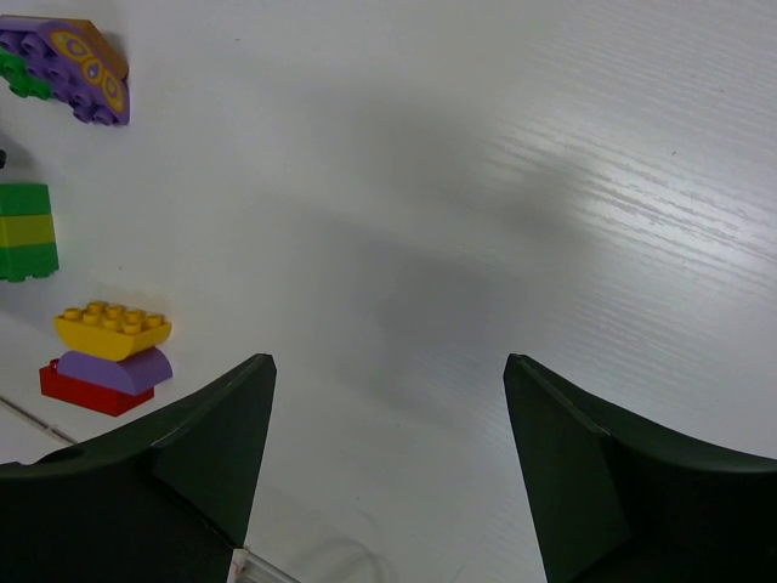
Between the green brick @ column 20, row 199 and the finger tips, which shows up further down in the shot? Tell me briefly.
The finger tips are further down in the shot.
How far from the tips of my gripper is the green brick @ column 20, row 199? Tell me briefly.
Right now, the green brick @ column 20, row 199 is 29 cm from the gripper tips.
